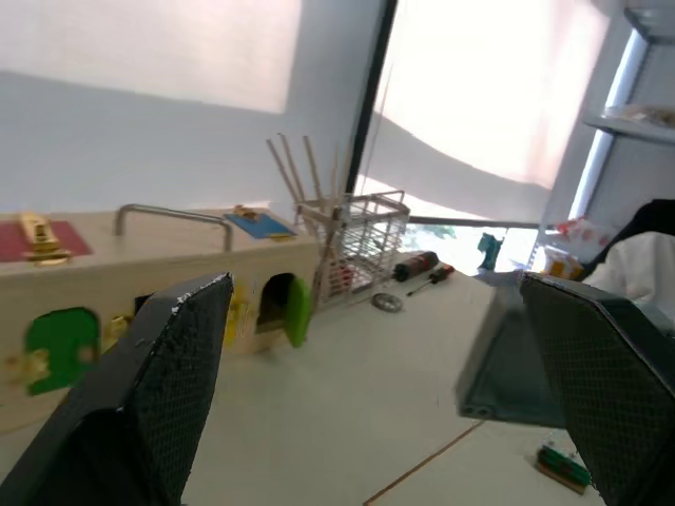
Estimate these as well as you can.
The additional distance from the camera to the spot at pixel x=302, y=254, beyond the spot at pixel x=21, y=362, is 15.7 centimeters.
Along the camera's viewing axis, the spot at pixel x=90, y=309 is 30.8 centimeters out.
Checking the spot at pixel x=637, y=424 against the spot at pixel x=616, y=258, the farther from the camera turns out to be the spot at pixel x=616, y=258.
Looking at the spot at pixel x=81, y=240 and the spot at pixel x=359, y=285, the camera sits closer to the spot at pixel x=81, y=240.
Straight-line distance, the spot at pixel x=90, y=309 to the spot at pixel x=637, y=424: 33.7 centimeters.
